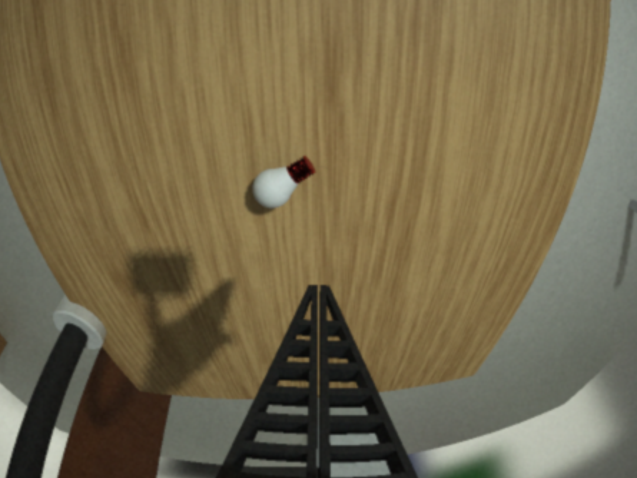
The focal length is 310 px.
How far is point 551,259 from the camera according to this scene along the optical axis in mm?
1376

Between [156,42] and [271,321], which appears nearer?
[156,42]

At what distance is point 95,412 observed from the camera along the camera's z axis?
75.3 cm

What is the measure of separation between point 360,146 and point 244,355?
1.052ft

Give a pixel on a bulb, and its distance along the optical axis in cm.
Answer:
(281, 182), 22.6 cm

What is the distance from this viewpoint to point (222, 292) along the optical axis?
12.85 inches

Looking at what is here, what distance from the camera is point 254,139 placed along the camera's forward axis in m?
0.231

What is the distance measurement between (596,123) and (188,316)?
1646 millimetres

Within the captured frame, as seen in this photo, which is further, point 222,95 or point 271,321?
point 271,321

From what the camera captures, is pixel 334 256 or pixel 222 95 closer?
pixel 222 95

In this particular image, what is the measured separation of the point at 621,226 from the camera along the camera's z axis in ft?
4.227

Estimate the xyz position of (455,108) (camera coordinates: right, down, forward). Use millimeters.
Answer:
(115, -109, 223)

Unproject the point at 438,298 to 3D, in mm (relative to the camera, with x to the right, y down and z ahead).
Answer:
(150, 74, 358)

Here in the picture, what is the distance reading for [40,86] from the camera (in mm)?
171

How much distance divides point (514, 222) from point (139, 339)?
1.688 feet

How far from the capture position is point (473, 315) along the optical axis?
389mm

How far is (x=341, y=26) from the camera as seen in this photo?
183 millimetres

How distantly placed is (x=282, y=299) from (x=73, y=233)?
0.834 ft
